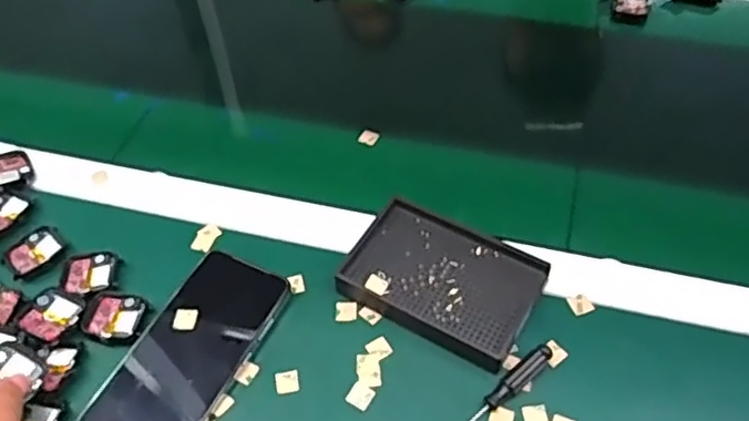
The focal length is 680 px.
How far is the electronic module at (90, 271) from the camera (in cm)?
53.4
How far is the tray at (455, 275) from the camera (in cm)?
51.1
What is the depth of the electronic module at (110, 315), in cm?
50.6
